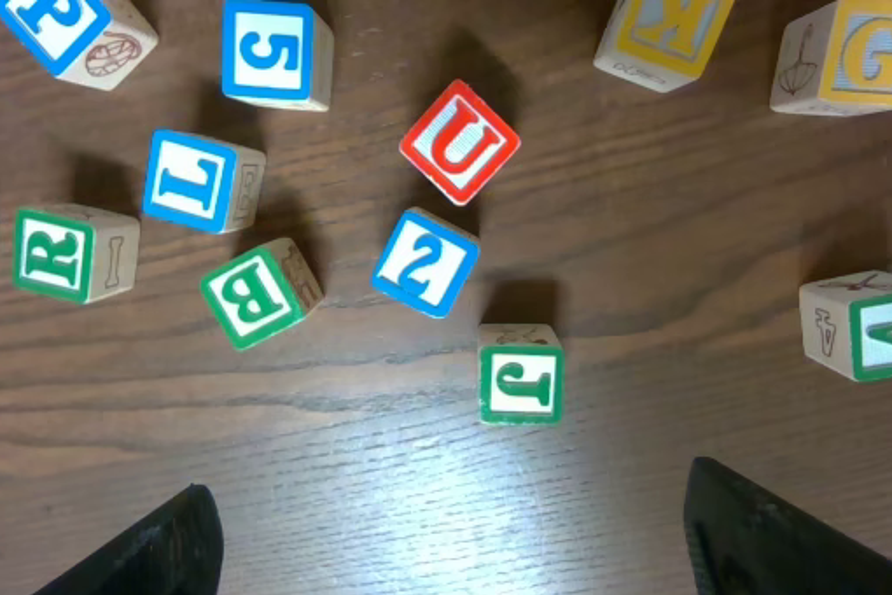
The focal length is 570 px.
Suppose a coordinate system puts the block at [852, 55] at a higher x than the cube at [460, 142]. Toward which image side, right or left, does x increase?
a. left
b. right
b. right
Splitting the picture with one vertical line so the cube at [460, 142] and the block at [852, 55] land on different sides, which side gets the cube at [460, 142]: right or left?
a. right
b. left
b. left
